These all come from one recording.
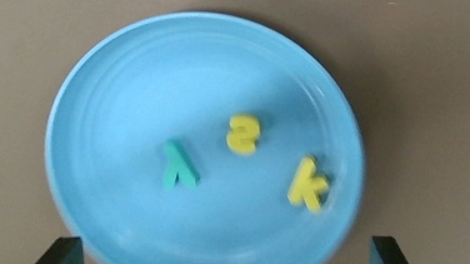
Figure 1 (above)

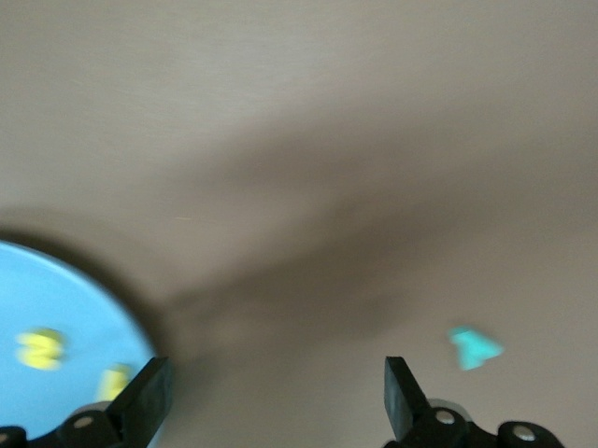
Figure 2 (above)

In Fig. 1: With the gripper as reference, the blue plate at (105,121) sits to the left.
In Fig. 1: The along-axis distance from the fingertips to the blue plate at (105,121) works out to 15.2 cm.
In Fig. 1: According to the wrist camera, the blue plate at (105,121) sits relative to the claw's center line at 1.1 cm up.
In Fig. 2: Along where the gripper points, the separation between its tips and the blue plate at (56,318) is 5.9 cm.
